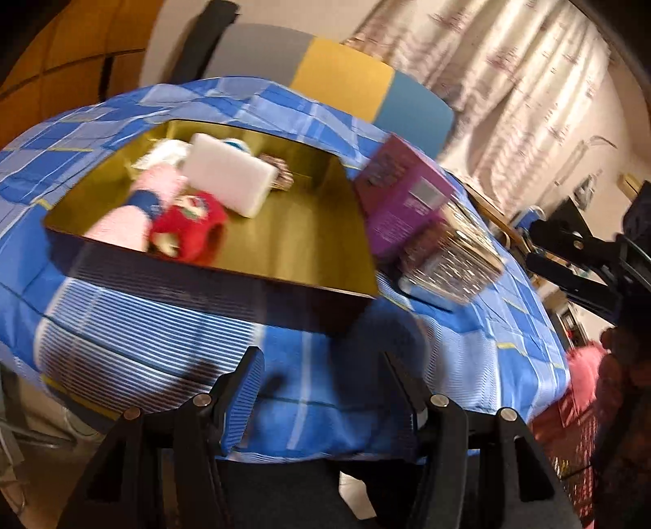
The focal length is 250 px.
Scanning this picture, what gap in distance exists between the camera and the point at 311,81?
75.9 centimetres

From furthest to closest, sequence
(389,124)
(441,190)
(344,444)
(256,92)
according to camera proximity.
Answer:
(389,124) → (256,92) → (441,190) → (344,444)

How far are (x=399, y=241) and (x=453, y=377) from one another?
0.520 ft

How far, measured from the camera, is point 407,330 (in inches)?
8.86

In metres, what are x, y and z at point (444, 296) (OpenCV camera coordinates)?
(0.149, 0.015, 0.275)

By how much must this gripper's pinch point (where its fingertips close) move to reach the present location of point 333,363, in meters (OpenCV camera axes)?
(0.011, 0.027, 0.058)

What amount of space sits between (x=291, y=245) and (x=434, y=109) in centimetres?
115.4

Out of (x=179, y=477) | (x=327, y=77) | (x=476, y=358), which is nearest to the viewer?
(x=179, y=477)

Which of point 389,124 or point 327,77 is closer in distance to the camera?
point 327,77

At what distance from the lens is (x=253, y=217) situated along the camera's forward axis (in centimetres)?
25.6

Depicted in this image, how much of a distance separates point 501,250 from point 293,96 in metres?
0.847

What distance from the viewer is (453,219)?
0.229m

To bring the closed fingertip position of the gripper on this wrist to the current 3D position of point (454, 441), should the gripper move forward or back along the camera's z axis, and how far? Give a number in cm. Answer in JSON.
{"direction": "back", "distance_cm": 7.7}

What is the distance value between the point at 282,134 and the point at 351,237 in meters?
0.380

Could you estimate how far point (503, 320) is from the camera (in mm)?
378

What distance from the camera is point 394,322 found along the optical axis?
22.7 cm

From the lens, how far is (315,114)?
2.033ft

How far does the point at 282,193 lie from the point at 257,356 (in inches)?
9.96

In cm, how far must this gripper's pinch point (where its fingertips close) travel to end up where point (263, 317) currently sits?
6.3

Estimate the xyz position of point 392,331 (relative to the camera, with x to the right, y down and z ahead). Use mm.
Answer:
(66, 43, 219)

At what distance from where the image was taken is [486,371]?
9.32 inches

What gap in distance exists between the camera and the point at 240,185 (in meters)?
0.224

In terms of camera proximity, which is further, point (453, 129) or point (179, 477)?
point (453, 129)

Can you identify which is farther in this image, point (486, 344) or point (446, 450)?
point (486, 344)

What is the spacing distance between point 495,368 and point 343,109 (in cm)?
102.4

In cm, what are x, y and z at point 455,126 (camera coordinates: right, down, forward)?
(70.9, -82.5, 97.1)

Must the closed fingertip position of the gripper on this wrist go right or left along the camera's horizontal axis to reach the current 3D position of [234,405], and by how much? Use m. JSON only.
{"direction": "left", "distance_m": 0.029}
